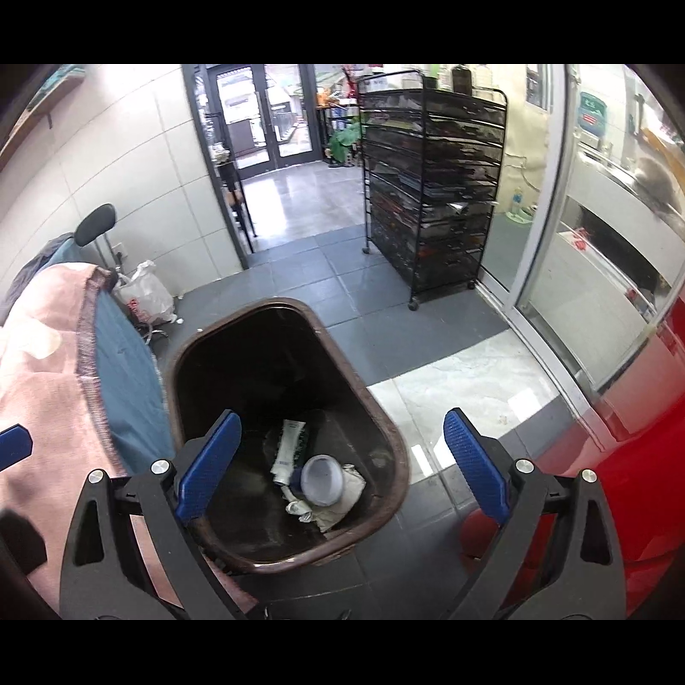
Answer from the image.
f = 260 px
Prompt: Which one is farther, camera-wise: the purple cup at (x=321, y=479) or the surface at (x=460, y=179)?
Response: Probably the surface at (x=460, y=179).

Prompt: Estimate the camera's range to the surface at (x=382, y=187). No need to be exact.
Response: It's roughly 92cm from the lens.

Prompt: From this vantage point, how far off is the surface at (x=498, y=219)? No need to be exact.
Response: Maybe 144cm.

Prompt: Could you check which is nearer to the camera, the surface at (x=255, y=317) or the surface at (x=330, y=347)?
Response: That's the surface at (x=330, y=347).

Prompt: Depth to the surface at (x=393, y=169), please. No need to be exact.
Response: Maybe 79cm.

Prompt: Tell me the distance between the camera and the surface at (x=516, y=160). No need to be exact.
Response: Roughly 119cm from the viewpoint.

